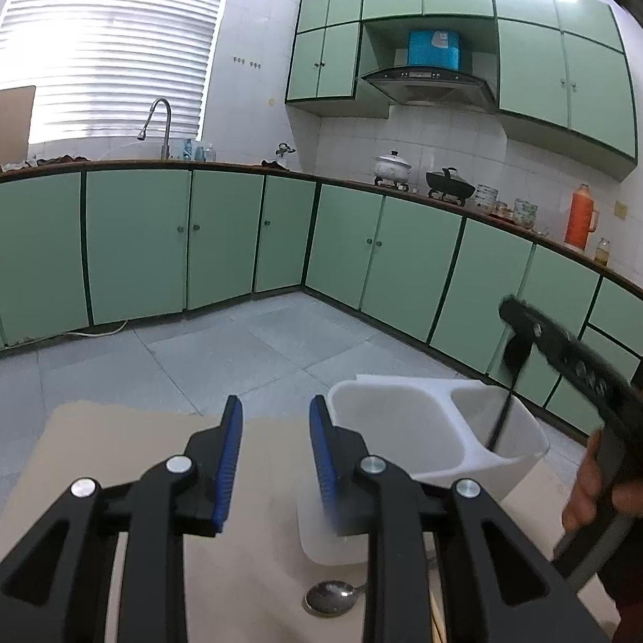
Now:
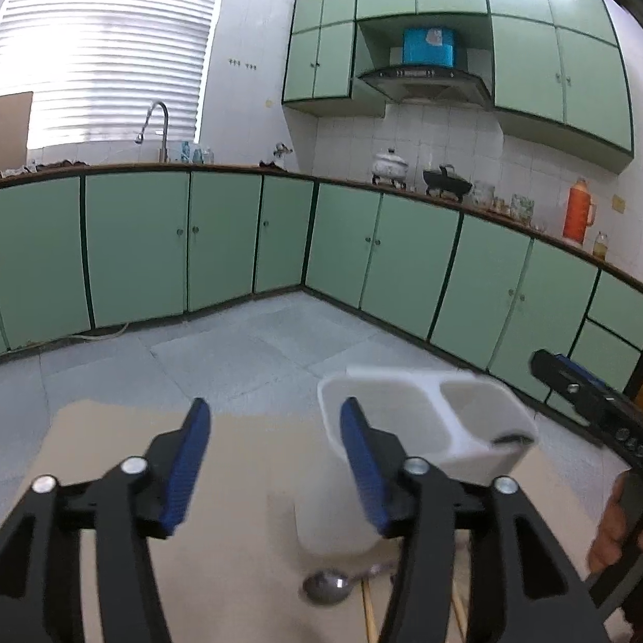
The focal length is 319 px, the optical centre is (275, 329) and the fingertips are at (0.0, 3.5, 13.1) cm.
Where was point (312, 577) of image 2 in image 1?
[316, 587]
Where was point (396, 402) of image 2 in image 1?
[407, 410]
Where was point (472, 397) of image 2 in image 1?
[481, 405]
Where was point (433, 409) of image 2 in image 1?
[445, 418]
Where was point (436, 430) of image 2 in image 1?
[449, 440]
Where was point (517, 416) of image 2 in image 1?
[527, 425]
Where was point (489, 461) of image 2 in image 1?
[501, 472]
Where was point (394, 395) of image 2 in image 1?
[403, 403]
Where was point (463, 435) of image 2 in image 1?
[476, 446]
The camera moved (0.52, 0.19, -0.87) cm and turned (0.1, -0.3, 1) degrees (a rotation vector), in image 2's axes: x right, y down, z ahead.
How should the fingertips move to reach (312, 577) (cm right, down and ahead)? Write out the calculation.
Match in image 1: (316, 587)
Lens distortion: too large to triangulate
Depth ≈ 16.5 cm
Right of the camera ≈ 2.5 cm
Down from the camera ≈ 16.6 cm
From the fingertips = (right, down, depth) - fingertips = (2.5, 16.6, 16.5) - (0.0, 3.5, 13.1) = (2.5, 13.1, 3.4) cm
Between the fingers? no
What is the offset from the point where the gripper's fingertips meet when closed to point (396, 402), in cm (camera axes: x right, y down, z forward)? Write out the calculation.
Match in image 1: (407, 410)
Lens distortion: too large to triangulate
Depth ≈ 18.5 cm
Right of the camera ≈ 7.5 cm
Down from the camera ≈ 4.5 cm
From the fingertips = (right, down, depth) - fingertips = (7.5, 4.5, 18.5) - (0.0, 3.5, 13.1) = (7.5, 1.0, 5.4) cm
Between the fingers? no
